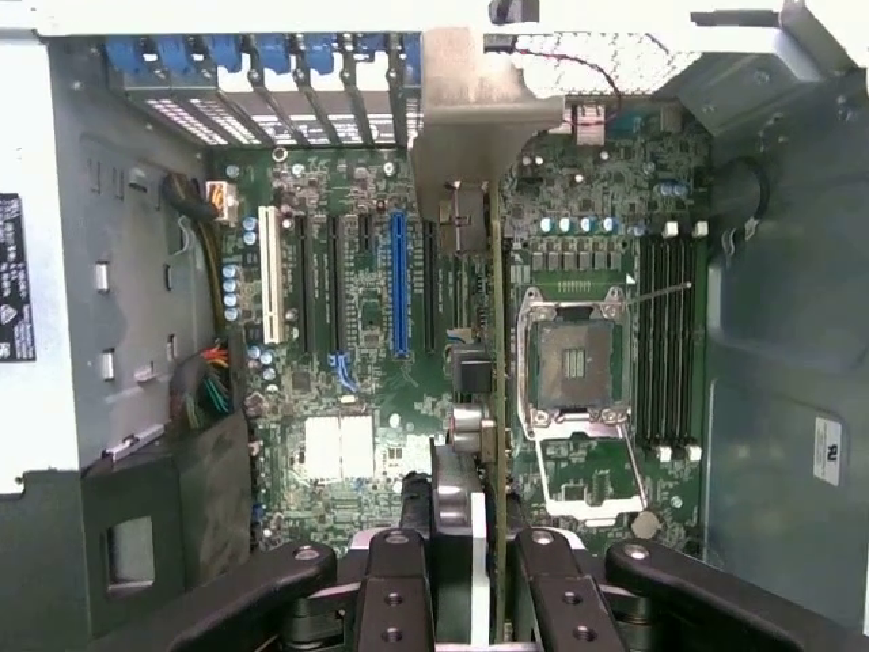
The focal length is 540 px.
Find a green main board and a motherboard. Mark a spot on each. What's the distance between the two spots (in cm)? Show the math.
Green main board: pixel (560, 179), depth ≈ 34.9 cm
Motherboard: pixel (350, 302), depth ≈ 35.1 cm
Offset in the image plane ≈ 15.8 cm
Depth offset = 35.1 - 34.9 = 0.2 cm
Distance = √(offset in the image plane² + depth offset²) = √(15.8² + 0.2²) = 15.8 cm
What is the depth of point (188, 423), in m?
0.28
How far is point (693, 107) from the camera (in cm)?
29.6
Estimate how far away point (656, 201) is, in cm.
35.2
